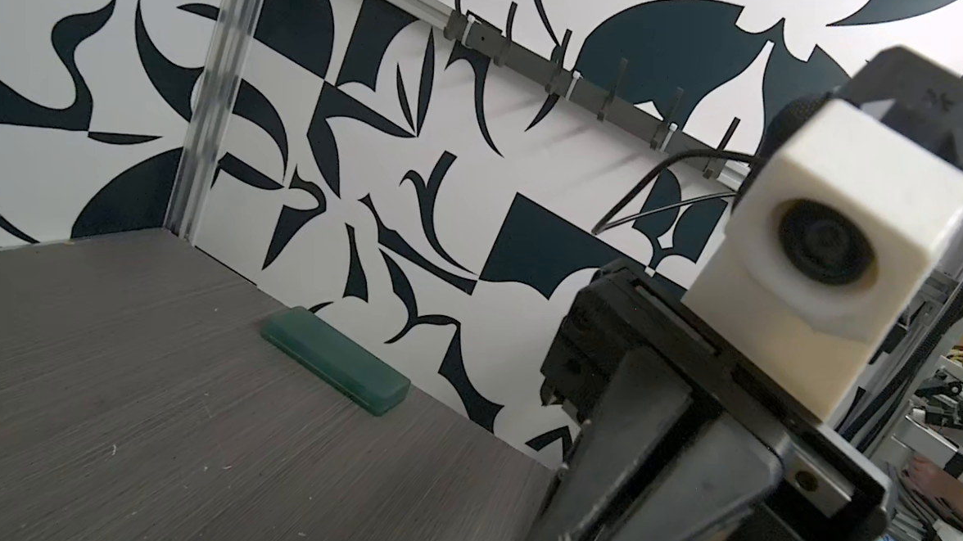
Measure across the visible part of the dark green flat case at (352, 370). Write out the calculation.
Actual size ≈ 20.3 cm
Endpoints: (271, 314), (399, 403)
Size in the image = √((399 - 271)² + (403 - 314)²) = 156 px
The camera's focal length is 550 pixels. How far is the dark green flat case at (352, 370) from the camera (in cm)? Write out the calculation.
Depth = focal length · actual size / size in the image = 550 · 20.3 / 156 = 71.6 cm
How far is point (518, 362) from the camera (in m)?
0.822
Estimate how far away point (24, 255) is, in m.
0.634
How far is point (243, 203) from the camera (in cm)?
86.5
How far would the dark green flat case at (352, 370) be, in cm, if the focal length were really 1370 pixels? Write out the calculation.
Depth = focal length · actual size / size in the image = 1370 · 20.3 / 156 = 178.3 cm
